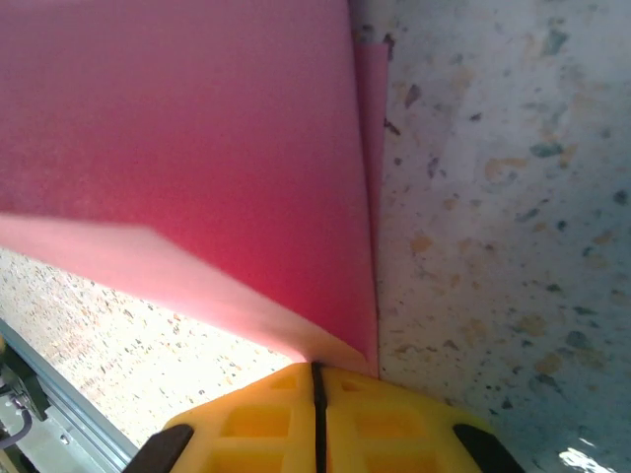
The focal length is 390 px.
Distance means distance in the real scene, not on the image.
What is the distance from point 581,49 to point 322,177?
0.03m

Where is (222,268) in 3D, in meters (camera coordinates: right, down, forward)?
(-0.016, 0.005, 0.064)

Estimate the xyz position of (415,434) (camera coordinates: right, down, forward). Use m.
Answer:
(0.016, 0.032, 0.063)

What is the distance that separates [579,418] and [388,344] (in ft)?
0.10

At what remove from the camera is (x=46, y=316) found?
0.22 m

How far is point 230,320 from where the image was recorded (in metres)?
0.08

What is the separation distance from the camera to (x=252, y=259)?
63mm

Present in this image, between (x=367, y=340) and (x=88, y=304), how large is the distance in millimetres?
143

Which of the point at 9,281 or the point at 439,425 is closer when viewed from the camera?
the point at 439,425

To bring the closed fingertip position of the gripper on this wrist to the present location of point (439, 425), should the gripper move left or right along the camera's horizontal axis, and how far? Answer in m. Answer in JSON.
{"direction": "right", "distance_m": 0.018}

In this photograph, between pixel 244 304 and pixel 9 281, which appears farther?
pixel 9 281

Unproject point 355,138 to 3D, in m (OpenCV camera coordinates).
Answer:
(0.006, -0.015, 0.057)

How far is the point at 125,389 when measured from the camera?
19.0cm

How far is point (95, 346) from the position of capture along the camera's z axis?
18.8 centimetres

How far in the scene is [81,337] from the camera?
7.71 inches

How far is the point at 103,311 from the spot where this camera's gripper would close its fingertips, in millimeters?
114

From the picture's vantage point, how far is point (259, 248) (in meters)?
0.06

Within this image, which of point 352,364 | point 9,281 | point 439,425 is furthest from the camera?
point 9,281

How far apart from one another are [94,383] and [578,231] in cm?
25.1

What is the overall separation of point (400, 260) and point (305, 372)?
34 mm

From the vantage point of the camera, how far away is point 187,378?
0.14 metres

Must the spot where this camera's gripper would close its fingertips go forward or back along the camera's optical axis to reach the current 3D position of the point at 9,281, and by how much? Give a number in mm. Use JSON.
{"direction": "forward", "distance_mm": 140}

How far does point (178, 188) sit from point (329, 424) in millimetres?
44

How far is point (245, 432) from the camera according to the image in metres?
0.07

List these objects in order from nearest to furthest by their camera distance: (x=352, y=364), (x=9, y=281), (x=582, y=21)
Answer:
(x=582, y=21) < (x=352, y=364) < (x=9, y=281)

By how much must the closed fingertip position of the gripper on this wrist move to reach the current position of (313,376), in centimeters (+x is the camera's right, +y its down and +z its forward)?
(-0.2, -0.6, -1.2)

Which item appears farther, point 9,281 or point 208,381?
point 9,281
